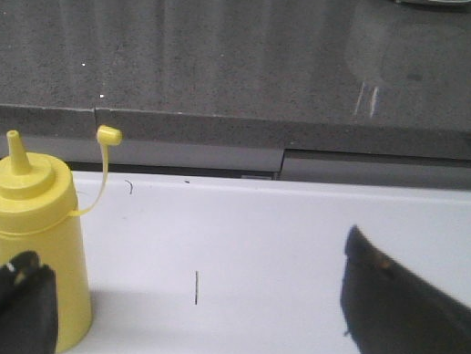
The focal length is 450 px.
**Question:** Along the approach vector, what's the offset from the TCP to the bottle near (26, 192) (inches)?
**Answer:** Around 6.1 inches forward.

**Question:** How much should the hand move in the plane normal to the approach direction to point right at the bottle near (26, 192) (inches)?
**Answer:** The gripper should go 4.0 inches to the left and 1.9 inches down.

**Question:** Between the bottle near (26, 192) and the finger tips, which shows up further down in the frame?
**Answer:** In the frame, the finger tips appear further down.

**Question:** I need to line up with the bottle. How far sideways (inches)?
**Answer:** Probably 4.0 inches to the left.

